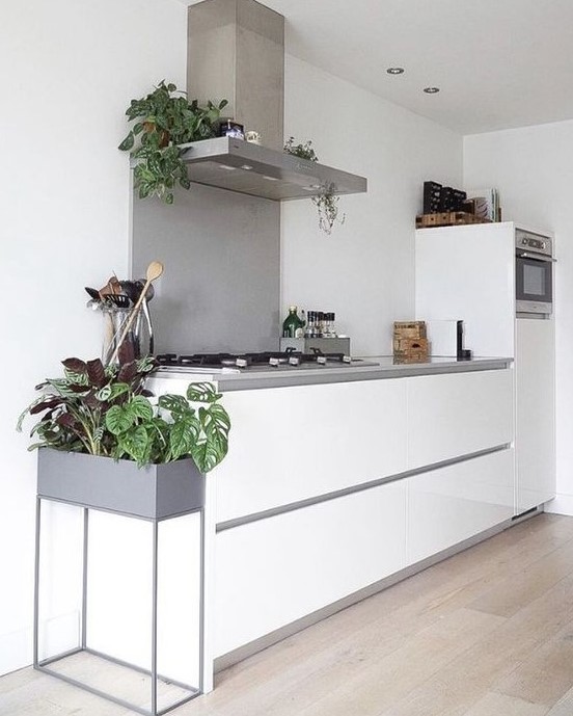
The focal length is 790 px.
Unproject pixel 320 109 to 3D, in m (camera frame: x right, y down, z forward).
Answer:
(0.17, -1.26, 4.00)

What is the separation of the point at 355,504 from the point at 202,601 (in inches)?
36.2

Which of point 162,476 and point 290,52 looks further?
point 290,52

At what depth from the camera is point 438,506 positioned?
3.73 metres

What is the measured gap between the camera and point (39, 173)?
2637 millimetres

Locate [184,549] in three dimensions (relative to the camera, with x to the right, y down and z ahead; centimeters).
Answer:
(-32, 59, 245)

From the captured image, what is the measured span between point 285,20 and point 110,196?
1.18 metres

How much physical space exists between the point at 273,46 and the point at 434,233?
1771 millimetres

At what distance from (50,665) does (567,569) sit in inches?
93.7

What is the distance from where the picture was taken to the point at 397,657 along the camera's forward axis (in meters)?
2.72

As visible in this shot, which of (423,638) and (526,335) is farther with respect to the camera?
(526,335)

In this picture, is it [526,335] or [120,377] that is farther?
[526,335]

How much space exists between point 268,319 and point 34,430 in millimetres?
1335

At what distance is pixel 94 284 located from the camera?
111 inches

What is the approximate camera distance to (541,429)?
4.79 metres

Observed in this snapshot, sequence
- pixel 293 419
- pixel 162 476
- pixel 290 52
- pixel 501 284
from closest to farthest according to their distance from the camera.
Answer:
pixel 162 476
pixel 293 419
pixel 290 52
pixel 501 284

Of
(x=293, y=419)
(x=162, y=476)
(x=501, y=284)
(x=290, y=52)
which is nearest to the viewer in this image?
(x=162, y=476)

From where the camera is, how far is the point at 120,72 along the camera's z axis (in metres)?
2.92

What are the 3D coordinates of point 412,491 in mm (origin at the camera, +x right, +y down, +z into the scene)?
(560, 590, 3516)

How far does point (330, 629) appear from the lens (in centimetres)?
297

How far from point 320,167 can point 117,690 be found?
204cm

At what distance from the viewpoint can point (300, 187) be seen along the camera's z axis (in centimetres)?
339

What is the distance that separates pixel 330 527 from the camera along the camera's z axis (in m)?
3.01
